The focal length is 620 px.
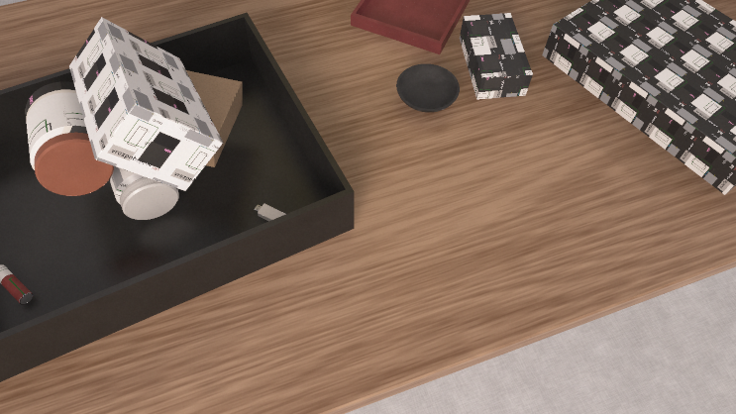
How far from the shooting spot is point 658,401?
1313 mm

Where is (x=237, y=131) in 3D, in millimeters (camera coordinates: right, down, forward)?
(-161, -93, 758)

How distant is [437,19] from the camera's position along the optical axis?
2.862 ft

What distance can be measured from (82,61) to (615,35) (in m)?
0.632

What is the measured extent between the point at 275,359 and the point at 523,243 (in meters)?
0.295

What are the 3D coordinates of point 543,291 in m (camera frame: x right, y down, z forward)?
(0.185, 0.089, 0.658)

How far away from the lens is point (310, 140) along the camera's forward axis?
0.690 m

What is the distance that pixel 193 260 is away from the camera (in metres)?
0.588

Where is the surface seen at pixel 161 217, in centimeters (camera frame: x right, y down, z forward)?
(-23.1, 1.2, 69.2)

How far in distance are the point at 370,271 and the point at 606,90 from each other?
1.275ft

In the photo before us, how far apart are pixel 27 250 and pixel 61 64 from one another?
0.281 metres

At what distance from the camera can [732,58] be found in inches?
30.23

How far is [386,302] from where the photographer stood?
2.125 ft

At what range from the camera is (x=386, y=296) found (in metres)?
0.651

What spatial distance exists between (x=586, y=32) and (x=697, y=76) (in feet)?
0.466

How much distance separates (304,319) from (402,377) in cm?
11.5

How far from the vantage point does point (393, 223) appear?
2.290ft

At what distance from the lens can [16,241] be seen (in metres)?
0.672
